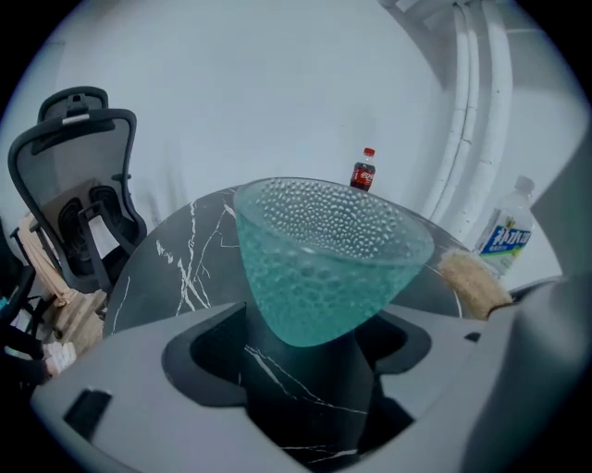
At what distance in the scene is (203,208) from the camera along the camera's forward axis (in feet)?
0.802

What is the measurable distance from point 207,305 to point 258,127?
30.53 inches

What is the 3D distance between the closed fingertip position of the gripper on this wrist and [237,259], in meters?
0.092

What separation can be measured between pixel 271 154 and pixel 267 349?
76.7cm

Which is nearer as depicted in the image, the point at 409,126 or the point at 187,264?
the point at 187,264

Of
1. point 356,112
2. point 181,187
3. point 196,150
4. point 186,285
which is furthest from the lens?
point 181,187

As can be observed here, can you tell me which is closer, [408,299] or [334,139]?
[408,299]

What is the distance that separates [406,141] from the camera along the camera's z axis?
1.891 ft

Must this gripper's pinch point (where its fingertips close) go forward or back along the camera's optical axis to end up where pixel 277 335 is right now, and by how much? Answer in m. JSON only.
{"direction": "back", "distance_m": 0.020}

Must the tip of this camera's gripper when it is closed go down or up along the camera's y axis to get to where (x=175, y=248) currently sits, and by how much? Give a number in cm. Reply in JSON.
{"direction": "up", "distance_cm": 3.7}

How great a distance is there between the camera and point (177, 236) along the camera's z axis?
6.44 inches

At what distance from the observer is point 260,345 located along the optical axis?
8.3 centimetres

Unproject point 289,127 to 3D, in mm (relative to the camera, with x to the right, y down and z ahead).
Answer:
(-39, -533, 582)

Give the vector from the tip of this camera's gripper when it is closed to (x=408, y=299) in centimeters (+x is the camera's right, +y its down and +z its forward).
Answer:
(12.0, 2.1, 1.9)

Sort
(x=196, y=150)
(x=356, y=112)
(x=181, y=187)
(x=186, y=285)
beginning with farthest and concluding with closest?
(x=181, y=187) > (x=196, y=150) > (x=356, y=112) > (x=186, y=285)

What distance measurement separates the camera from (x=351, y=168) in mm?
679

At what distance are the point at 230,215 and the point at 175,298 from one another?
16.6cm

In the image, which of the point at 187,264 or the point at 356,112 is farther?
the point at 356,112

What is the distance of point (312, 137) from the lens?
0.607m

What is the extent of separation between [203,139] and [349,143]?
2.535ft

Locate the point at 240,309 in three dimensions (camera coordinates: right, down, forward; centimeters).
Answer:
(-3.2, 4.2, 7.1)

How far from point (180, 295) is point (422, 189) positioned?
1.109 meters

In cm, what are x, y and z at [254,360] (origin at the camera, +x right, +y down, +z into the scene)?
(-2.9, 8.5, 7.3)

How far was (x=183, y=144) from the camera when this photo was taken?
0.580 metres

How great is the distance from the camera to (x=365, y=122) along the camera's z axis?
55.1cm

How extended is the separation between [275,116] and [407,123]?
71.6cm

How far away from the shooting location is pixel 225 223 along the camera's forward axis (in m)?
0.210
